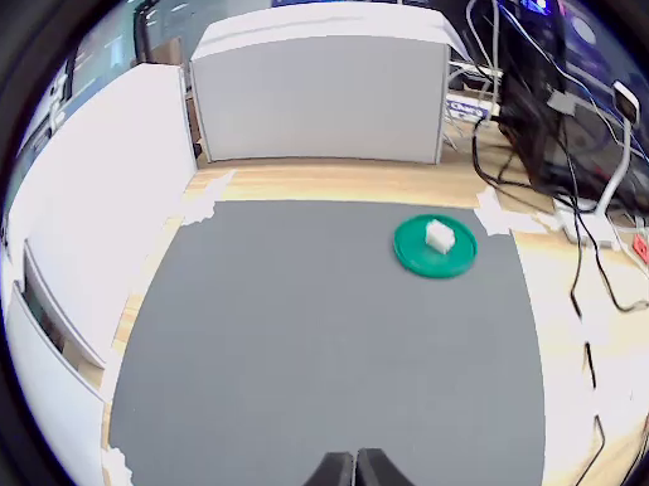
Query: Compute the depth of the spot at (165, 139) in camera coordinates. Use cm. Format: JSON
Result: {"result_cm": 39.9}
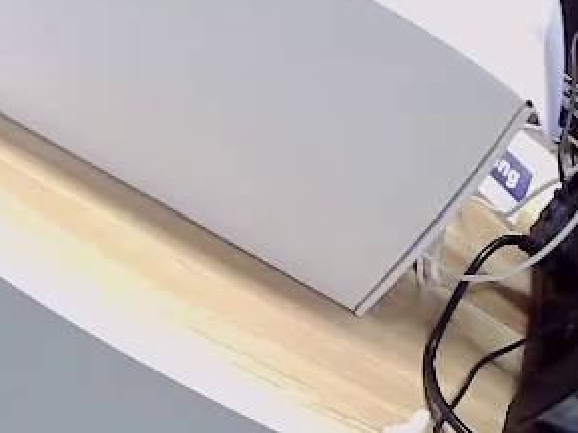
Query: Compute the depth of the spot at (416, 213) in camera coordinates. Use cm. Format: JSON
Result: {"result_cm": 27.1}
